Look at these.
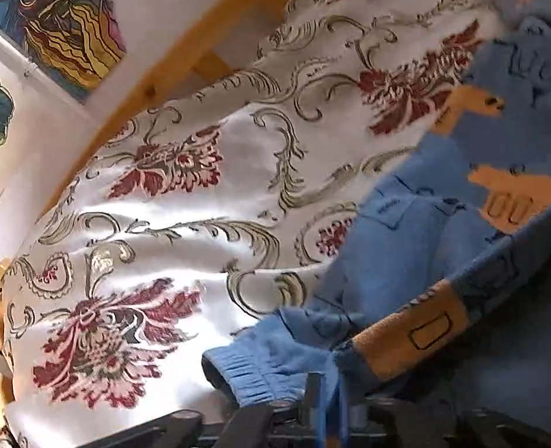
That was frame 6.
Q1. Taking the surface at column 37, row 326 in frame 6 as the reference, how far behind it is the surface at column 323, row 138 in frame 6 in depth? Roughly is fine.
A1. 3 in

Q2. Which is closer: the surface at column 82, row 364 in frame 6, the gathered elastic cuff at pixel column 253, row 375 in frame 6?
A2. The gathered elastic cuff at pixel column 253, row 375 in frame 6

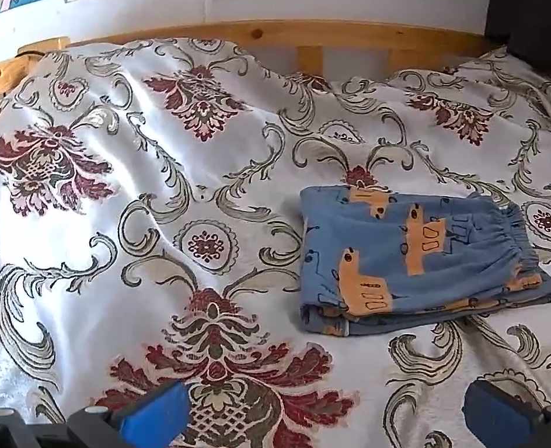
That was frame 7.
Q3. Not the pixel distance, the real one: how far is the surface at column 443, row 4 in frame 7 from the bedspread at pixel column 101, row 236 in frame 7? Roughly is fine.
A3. 34 in

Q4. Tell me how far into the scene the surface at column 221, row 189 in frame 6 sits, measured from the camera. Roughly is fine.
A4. 17 in

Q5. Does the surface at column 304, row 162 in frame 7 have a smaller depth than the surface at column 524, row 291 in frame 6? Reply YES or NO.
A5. NO

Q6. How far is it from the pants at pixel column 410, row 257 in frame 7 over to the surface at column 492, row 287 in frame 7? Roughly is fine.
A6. 3 in

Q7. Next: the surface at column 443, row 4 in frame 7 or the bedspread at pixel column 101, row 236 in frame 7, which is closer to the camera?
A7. The bedspread at pixel column 101, row 236 in frame 7

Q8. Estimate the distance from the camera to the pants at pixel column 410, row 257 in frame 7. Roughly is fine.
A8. 14 in

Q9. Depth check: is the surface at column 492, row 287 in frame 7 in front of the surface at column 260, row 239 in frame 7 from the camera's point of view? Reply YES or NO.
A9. YES

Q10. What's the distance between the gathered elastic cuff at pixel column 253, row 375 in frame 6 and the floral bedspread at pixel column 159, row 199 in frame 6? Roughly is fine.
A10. 13 in

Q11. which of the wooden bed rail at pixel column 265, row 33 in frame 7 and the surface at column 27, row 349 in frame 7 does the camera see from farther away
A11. The wooden bed rail at pixel column 265, row 33 in frame 7

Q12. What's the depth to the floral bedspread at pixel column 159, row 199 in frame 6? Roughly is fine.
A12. 18 in

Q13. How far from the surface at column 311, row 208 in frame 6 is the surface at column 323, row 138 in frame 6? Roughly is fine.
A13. 5 in

